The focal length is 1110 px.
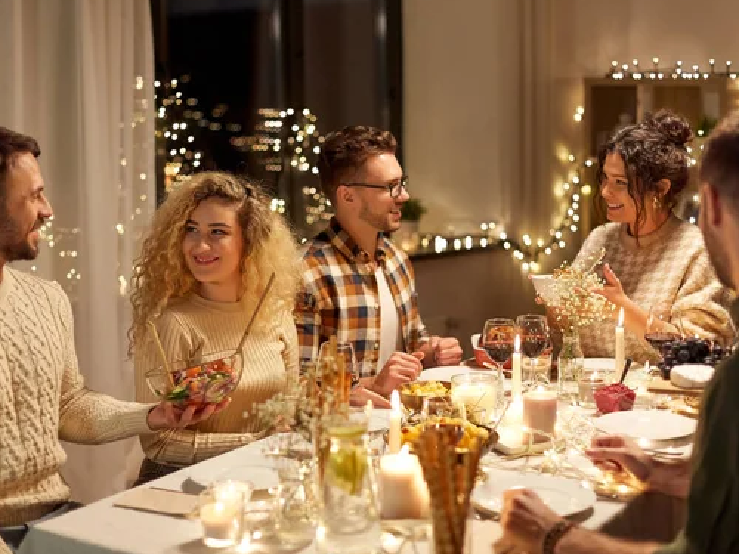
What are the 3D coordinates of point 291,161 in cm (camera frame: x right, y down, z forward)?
(-37, -55, 534)

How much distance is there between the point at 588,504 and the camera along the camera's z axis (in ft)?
6.28

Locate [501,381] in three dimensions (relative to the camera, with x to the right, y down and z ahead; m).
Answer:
(0.32, 0.25, 2.67)

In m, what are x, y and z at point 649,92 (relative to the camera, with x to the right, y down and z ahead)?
(1.56, -1.03, 6.17)

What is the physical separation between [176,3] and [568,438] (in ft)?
10.6

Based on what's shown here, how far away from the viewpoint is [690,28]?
6212 mm

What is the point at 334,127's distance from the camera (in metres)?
5.74

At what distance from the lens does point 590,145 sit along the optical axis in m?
6.31

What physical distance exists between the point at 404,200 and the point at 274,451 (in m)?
1.64

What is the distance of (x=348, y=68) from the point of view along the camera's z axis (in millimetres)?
5865

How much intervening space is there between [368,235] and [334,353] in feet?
4.52

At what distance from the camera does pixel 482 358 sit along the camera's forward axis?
10.3 ft

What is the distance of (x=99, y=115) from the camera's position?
3769 millimetres

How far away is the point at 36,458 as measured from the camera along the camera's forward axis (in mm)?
2509

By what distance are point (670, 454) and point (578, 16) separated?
4.58 m

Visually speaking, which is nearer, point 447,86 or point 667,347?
point 667,347

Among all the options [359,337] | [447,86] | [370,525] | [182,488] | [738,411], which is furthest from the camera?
[447,86]

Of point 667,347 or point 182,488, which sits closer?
point 182,488

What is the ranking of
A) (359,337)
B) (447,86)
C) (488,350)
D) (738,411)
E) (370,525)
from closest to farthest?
1. (738,411)
2. (370,525)
3. (488,350)
4. (359,337)
5. (447,86)

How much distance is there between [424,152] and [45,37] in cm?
271

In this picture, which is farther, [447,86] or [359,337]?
[447,86]

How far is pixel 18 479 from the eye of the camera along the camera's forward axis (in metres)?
2.47

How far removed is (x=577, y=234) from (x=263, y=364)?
153 inches
